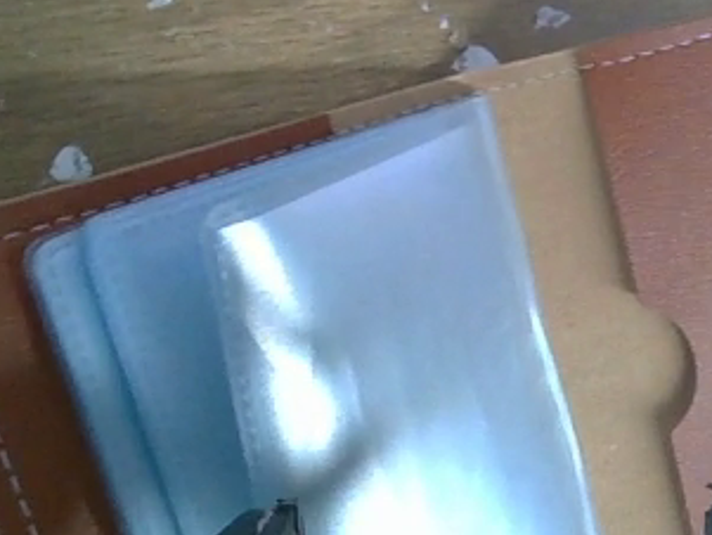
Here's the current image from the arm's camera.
Is point (318, 339) more in the foreground than point (680, 249)?
=> Yes
Give the depth of the sleeves at (382, 413) relative to the camera. Measure in centimeters. Answer in a sentence.
=> Measured from the camera, the sleeves at (382, 413) is 11.6 cm away.
I need to know which of point (630, 280) and point (169, 278) is farther from the camera. Answer in a sentence.
=> Out of point (630, 280) and point (169, 278), the one further from the camera is point (630, 280).
the depth at point (580, 266)? Measure in centimeters. Answer in a sentence.
=> Point (580, 266) lies at roughly 13.9 cm from the camera.
At what distance from the camera does point (280, 365) appear? Measure in centimeters. Answer in a sentence.
=> From where the picture was taken, point (280, 365) is about 10.8 cm away.
Estimate depth: point (474, 216). Measure in centimeters. Answer in a sentence.
=> In camera coordinates, point (474, 216) has a depth of 12.8 cm.
